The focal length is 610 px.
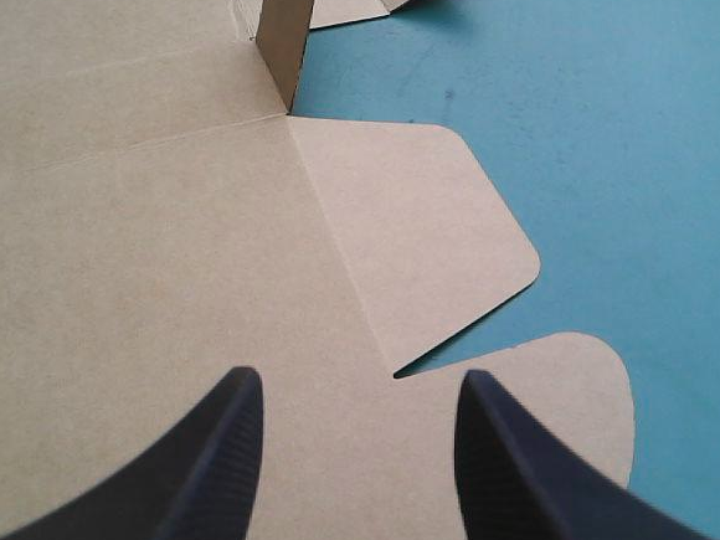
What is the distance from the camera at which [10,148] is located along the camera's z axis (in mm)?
354

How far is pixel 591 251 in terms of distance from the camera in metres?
0.320

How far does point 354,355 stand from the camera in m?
0.277

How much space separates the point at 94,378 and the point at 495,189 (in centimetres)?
22.6

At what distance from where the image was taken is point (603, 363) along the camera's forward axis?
0.920 ft

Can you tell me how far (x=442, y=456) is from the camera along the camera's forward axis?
252 millimetres

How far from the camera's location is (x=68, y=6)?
1.467 ft

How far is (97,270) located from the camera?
30.2cm

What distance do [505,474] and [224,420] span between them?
0.141 ft

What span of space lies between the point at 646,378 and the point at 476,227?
0.353 feet

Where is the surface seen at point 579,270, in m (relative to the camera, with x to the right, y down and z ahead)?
(0.111, 0.000, 0.313)

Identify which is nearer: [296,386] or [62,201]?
[296,386]

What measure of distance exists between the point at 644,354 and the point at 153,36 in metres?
0.370

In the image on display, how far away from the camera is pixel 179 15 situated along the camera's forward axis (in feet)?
1.459

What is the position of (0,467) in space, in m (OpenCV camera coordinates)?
(-0.142, 0.078, 0.245)

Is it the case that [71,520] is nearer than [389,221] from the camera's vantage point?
Yes

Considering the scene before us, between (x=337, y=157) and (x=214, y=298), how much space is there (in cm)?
11.6

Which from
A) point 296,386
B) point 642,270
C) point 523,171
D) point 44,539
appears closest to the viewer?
point 44,539

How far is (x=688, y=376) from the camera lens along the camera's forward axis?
27.9cm

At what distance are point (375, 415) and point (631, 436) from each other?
0.106 meters

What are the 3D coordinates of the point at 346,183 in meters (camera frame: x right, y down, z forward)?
(-0.007, -0.049, 0.344)

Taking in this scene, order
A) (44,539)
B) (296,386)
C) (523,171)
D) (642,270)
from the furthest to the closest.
1. (523,171)
2. (642,270)
3. (296,386)
4. (44,539)

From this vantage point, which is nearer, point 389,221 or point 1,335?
point 1,335
